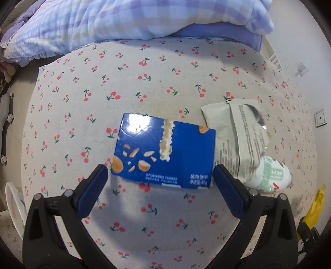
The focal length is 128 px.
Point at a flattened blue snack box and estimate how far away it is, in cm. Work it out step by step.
Pixel: (165, 152)
Opposite edges: (159, 184), (170, 120)
Size in pixels = √((170 - 159)² + (184 - 120)²) = 65 px
Real size ≈ 5.8 cm
Distance from the camera = focal length × real size / size in pixels = 128 × 5.8 / 65 = 11.4 cm
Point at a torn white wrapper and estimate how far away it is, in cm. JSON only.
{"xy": [233, 137], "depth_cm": 12.3}
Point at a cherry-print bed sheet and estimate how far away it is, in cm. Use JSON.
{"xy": [144, 83], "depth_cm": 15.4}
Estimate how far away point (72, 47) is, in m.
0.221
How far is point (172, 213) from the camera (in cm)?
11.5
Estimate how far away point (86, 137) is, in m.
0.133
